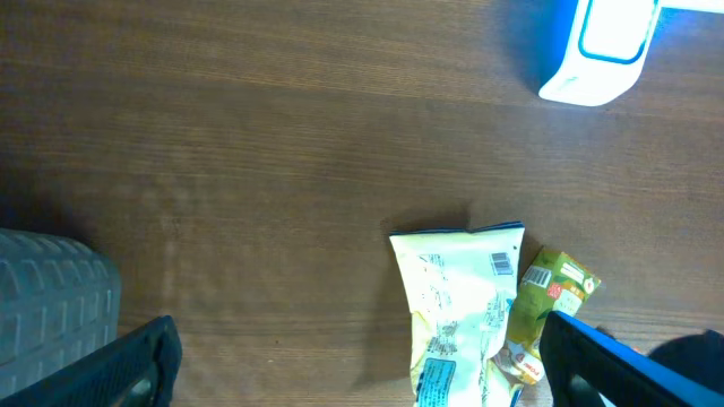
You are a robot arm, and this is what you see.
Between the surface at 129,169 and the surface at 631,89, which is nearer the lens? The surface at 129,169 is the nearer one.
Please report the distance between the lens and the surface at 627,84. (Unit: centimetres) Close to 39.6 cm.
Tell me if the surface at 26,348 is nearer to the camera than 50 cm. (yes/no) Yes.
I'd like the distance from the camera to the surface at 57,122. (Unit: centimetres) Depth: 37.7 cm.
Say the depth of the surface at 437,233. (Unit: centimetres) Maybe 38.5 cm.
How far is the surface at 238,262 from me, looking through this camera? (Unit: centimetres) It's about 38.5 cm away.
